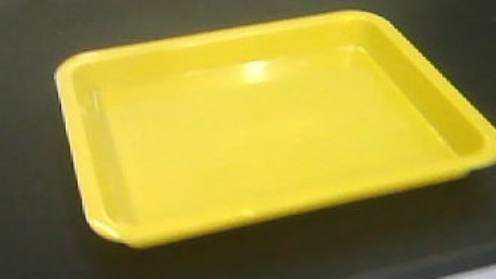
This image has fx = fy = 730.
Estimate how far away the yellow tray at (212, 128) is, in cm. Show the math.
Actual size ≈ 33.2 cm
Opposite edges: (74, 159), (443, 77)
Apparent size = √((443 − 74)² + (159 − 77)²) = 378 px
Distance = focal length × actual size ÷ apparent size = 730 × 33.2 ÷ 378 = 64.1 cm
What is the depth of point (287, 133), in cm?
65.9
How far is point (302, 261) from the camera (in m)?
0.54
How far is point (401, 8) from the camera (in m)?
0.83
